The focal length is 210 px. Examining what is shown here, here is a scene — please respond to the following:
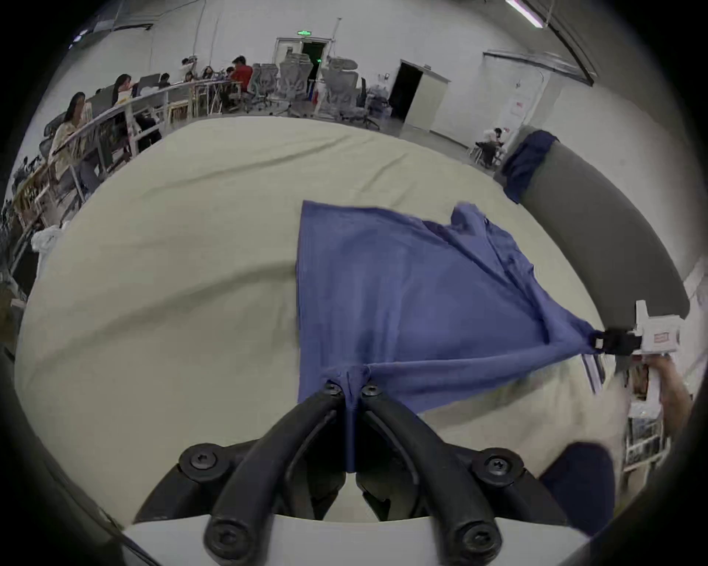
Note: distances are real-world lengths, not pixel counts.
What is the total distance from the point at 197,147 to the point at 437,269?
79.9 cm

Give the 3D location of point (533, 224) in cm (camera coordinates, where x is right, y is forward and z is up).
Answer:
(92.3, 79.2, 30.5)

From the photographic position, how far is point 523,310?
30.6 centimetres

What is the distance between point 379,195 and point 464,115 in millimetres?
8073

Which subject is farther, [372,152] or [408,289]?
[372,152]

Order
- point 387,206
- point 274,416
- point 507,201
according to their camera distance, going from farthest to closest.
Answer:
point 507,201
point 387,206
point 274,416

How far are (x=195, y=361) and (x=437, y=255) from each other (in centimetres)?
37.8

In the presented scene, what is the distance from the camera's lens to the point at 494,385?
0.22 metres

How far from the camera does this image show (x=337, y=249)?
0.822 ft

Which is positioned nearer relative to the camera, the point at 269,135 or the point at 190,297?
the point at 190,297

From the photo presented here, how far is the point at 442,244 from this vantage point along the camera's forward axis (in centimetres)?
36.7

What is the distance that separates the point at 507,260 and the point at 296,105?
425.9 cm

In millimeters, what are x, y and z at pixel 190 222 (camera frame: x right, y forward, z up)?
(-277, 277, 105)

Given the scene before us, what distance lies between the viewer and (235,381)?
0.17 metres

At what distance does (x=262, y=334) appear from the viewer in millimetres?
211

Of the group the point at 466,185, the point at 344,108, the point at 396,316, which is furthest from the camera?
the point at 344,108

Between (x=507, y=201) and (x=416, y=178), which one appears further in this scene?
(x=507, y=201)

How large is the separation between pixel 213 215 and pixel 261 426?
0.33 meters

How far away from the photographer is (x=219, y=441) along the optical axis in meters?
0.13

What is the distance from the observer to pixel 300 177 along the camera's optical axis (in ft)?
1.41

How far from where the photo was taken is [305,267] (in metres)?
0.27

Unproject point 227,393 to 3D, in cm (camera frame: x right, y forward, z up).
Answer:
(-12.4, 16.4, -10.8)

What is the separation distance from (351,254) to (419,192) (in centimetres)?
40.7
